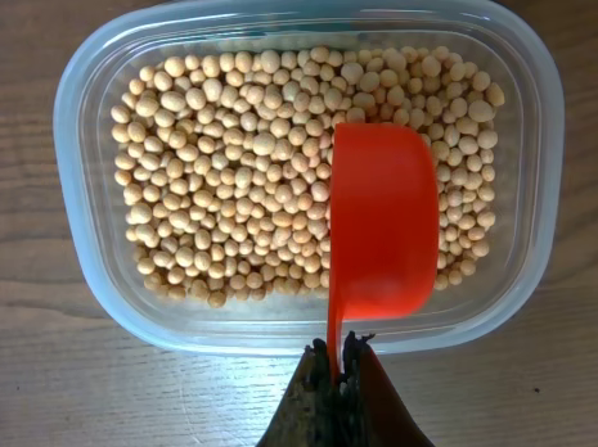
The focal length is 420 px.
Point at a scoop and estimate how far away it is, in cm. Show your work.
Position in the image: (385, 186)
Opposite edges: (332, 249), (436, 251)
Size in the image = sqrt((436 - 332)^2 + (251 - 249)^2) = 104 px
Real size: about 2.6 cm
Distance from the camera = focal length * real size / size in the image = 420 * 2.6 / 104 = 10.5 cm
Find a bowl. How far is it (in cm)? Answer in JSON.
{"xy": [270, 326], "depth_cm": 16.0}
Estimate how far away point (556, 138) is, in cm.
13.0
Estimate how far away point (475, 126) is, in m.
0.15
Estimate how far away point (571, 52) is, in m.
0.19
